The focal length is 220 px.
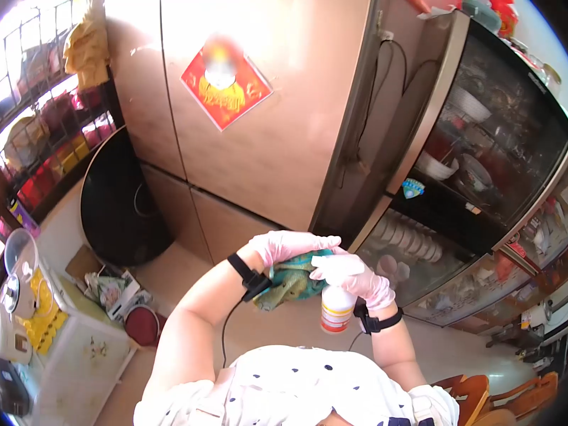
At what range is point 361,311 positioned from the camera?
1.387ft

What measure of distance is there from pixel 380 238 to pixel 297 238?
703mm

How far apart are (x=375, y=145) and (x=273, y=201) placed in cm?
65.4

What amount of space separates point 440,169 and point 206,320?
2.490 ft

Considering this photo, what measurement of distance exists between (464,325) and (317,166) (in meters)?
1.950

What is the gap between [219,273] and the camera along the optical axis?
353 millimetres

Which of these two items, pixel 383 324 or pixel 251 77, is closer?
pixel 383 324

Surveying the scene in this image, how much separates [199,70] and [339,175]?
922 mm

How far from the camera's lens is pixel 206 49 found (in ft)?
1.244

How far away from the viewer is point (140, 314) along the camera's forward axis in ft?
3.038

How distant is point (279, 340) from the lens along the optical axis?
51.63 inches

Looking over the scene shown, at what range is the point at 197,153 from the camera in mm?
654

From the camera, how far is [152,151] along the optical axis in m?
0.781

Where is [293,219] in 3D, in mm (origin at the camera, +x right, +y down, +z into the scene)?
(30, 20, 680)

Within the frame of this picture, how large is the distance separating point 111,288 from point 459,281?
1.856 m

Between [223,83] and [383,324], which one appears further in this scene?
[223,83]

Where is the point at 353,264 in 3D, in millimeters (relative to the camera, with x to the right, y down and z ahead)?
(124, 92, 370)

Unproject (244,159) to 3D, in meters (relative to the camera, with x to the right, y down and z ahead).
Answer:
(-0.110, -0.149, 0.588)

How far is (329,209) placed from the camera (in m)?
1.450

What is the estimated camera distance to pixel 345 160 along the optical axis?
1.108 meters
